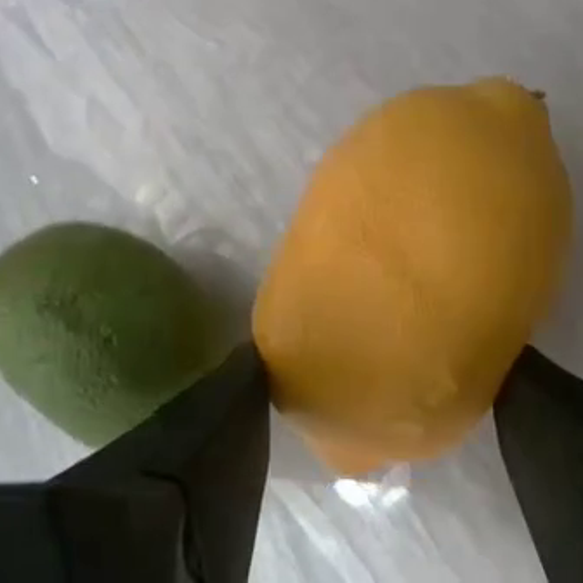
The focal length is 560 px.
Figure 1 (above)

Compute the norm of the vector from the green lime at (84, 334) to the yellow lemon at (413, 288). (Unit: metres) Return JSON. {"estimate_m": 0.06}
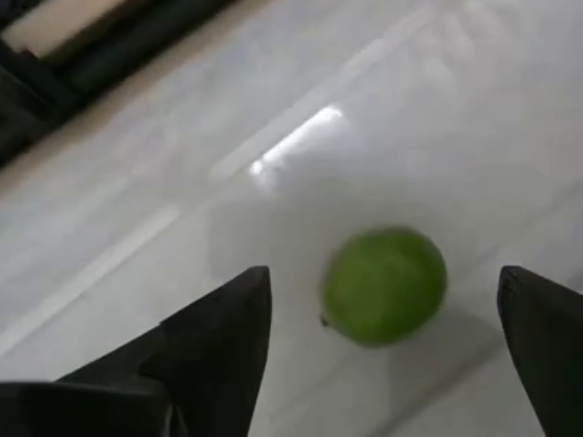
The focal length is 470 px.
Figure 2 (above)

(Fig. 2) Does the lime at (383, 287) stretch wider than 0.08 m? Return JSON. {"estimate": false}
